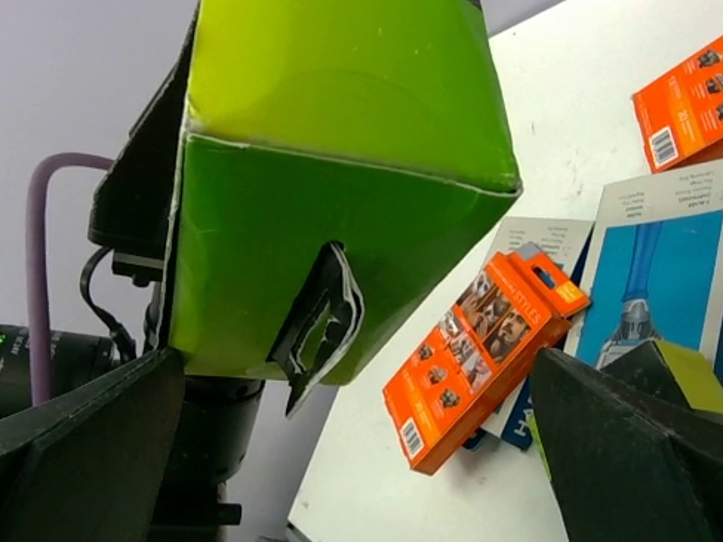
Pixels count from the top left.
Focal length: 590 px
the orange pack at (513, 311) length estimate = 19 cm.
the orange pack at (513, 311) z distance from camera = 46 cm.
